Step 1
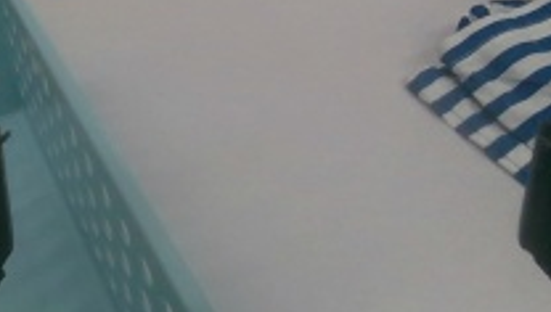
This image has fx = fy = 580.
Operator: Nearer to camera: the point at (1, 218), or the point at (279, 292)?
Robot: I'd say the point at (1, 218).
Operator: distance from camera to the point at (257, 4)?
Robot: Depth: 0.370 m.
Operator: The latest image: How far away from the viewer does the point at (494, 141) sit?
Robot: Depth: 0.301 m.
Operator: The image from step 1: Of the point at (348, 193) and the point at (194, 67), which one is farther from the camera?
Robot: It's the point at (194, 67).
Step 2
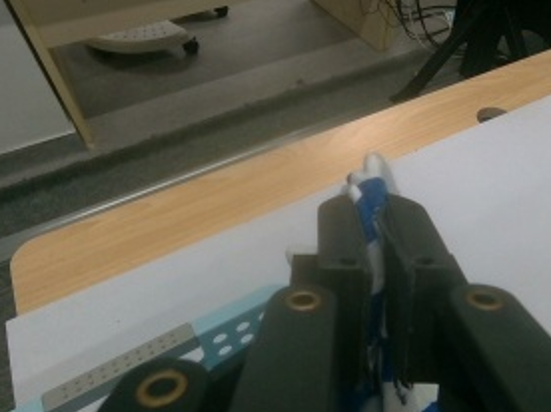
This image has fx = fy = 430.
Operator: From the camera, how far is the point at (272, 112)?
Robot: The depth is 1.499 m.
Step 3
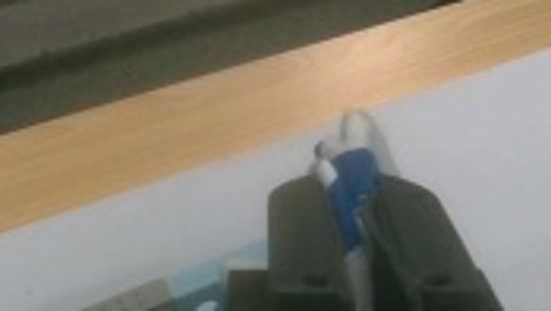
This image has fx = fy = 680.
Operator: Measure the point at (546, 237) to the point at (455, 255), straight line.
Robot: Approximately 0.321 m.
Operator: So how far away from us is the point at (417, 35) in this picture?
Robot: Around 0.533 m.
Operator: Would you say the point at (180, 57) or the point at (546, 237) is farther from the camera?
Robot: The point at (180, 57) is deeper.
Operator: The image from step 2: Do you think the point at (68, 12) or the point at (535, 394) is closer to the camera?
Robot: The closer one is the point at (535, 394).
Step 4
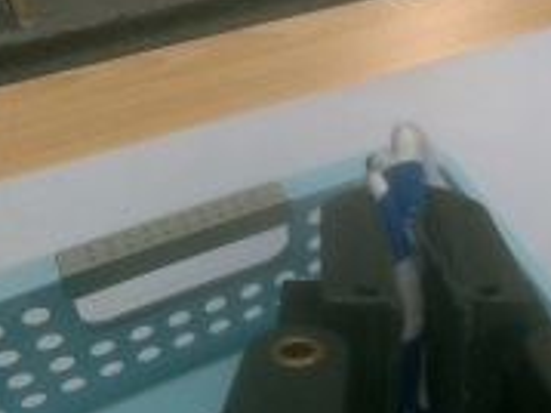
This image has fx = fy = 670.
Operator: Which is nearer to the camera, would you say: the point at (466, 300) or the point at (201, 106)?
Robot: Pretty sure it's the point at (466, 300).
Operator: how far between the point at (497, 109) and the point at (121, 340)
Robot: The distance is about 0.254 m.
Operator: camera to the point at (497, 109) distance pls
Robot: 0.385 m, roughly.
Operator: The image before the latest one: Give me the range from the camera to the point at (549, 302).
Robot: About 0.347 m.
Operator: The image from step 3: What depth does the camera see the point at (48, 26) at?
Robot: Roughly 1.472 m.
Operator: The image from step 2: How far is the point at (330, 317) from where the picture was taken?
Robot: Estimated at 0.067 m.
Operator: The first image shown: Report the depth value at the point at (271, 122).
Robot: The point at (271, 122) sits about 0.296 m away.
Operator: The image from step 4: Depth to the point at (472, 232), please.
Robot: Looks like 0.092 m.
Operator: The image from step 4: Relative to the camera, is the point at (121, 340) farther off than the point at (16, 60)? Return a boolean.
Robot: false
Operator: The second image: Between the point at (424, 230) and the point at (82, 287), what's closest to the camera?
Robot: The point at (424, 230) is closer to the camera.
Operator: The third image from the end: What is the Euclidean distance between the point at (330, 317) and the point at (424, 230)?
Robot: Somewhere around 0.034 m.
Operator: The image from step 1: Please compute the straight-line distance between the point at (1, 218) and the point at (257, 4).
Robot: Around 0.306 m.
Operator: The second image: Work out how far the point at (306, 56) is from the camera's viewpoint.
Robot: I'd estimate 1.710 m.
